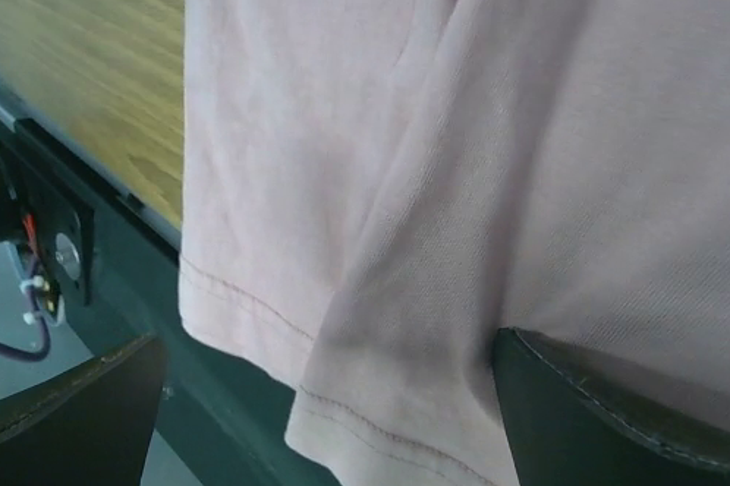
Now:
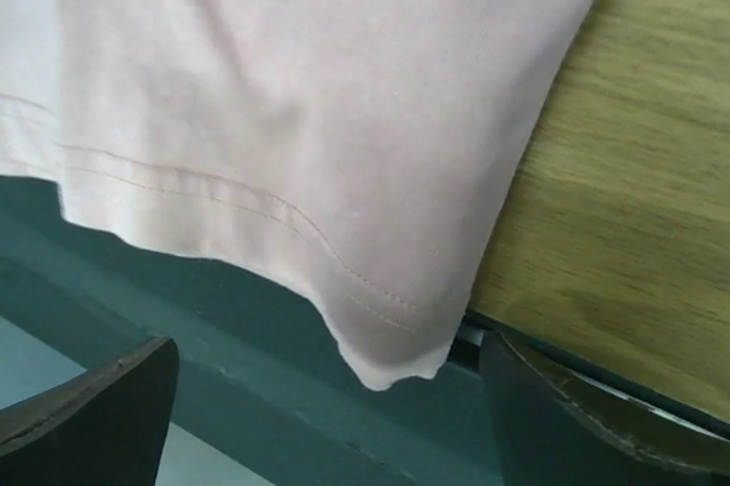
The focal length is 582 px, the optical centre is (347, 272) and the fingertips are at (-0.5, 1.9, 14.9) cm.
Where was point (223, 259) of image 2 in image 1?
out of view
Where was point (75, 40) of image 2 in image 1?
[355, 318]
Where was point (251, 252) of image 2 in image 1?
out of view
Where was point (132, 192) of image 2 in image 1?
[362, 448]
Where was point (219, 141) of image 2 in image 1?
[460, 426]
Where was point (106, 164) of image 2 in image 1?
[344, 417]
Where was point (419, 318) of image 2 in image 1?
out of view
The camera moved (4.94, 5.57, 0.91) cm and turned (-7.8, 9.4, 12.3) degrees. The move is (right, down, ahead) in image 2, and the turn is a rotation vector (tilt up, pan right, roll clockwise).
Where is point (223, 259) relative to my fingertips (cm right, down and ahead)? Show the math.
Same point in image 1: out of view, so can't triangulate
Depth by eye ≈ 18.7 cm
Right of the camera = (x − centre x) × depth / focal length = (223 − 347) × 18.7 / 582 = -4.0 cm
Down from the camera = (y − centre y) × depth / focal length = (259 − 272) × 18.7 / 582 = -0.4 cm
Offset = (right, down, depth) − fingertips = (-4.0, -0.4, 18.7) − (-0.5, 1.9, 14.9) = (-3.5, -2.3, 3.8) cm
If I closed now, would that point be between the fingertips? no
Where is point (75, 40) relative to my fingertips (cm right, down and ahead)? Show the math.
Same point in image 1: (355, 318)
Lens distortion: small
Without the rotation = (355, 318) rotated by (7.8, -9.4, -12.3) degrees = (261, 247)
Parallax in y = 247 − 40 = 207 px
Pixels from centre = 247 − 272 = -25 px
Depth = (focal length × move down − pixels from centre × move ahead) / parallax = (582 × 5.57 − (-25) × 0.91) / 207 = (3241.74 − (-22.75)) / 207 = 3264.49 / 207 = 15.8 cm
Right of the camera = (x − centre x) × depth / focal length = (75 − 347) × 15.8 / 582 = -7.4 cm
Down from the camera = (y − centre y) × depth / focal length = (40 − 272) × 15.8 / 582 = -6.3 cm
Offset = (right, down, depth) − fingertips = (-7.4, -6.3, 15.8) − (-0.5, 1.9, 14.9) = (-6.9, -8.2, 0.9) cm
If I closed now, would that point be between the fingertips? no
